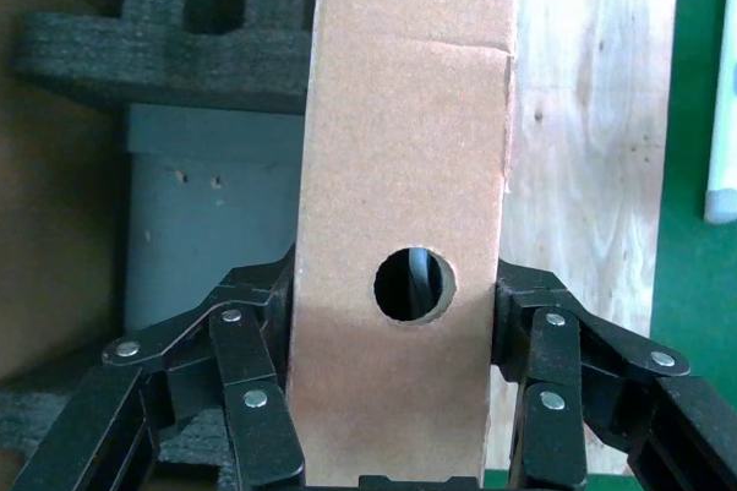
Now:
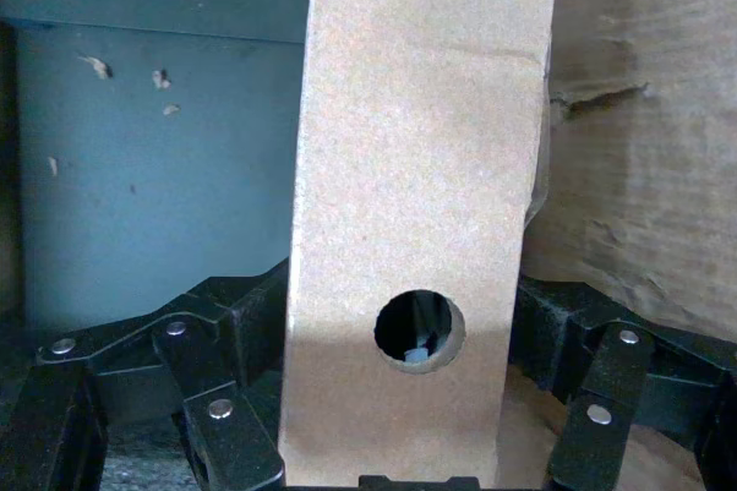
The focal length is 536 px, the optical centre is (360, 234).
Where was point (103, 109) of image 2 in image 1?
[180, 201]
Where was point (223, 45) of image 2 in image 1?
[255, 164]
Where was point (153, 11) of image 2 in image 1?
[214, 145]
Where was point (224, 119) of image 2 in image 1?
[254, 208]
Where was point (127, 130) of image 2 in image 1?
[194, 214]
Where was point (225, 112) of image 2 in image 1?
[255, 204]
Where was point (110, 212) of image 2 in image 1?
[180, 265]
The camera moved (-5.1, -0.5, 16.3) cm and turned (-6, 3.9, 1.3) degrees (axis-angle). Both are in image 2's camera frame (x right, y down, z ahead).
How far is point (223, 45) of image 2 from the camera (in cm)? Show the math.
In image 1: (255, 164)
Lens distortion: small
With the camera's turn undone = (255, 164) rotated by (6, -3.9, -1.3) degrees = (212, 107)
Disparity in y = 107 − 45 = 62 px
Pixels from centre = 107 − 234 = -127 px
Depth = (focal length × move down − pixels from centre × move ahead) / disparity = (536 × (-0.5) − (-127) × 16.3) / 62 = (-268 − (-2070.1)) / 62 = 1802.1 / 62 = 29.1 cm
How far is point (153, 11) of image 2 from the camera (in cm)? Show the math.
In image 1: (214, 145)
Lens distortion: small
With the camera's turn undone = (214, 145) rotated by (6, -3.9, -1.3) degrees = (167, 87)
Disparity in y = 87 − 11 = 76 px
Pixels from centre = 87 − 234 = -147 px
Depth = (focal length × move down − pixels from centre × move ahead) / disparity = (536 × (-0.5) − (-147) × 16.3) / 76 = (-268 − (-2396.1)) / 76 = 2128.1 / 76 = 28.0 cm
